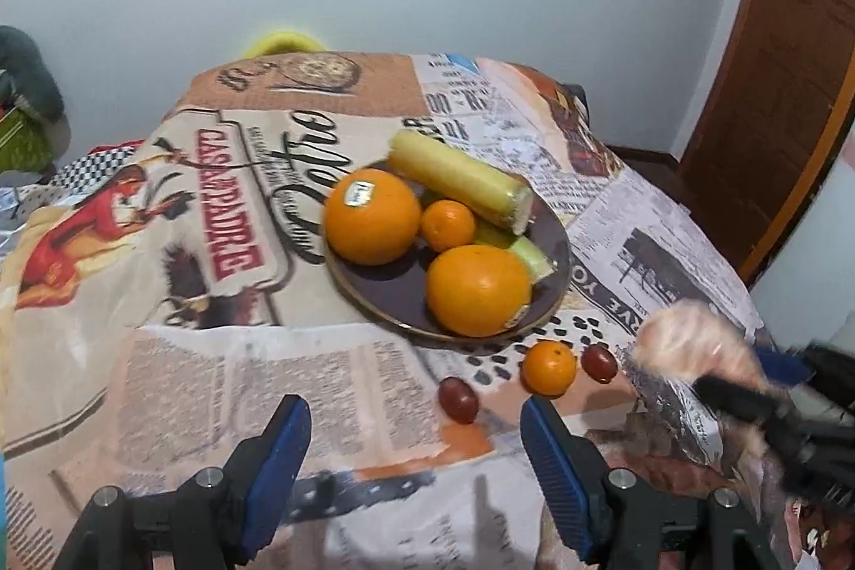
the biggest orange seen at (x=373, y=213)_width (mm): 62
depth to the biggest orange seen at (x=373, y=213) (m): 0.230
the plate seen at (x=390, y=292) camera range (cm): 25.2
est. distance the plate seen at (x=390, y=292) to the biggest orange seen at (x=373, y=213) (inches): 2.1
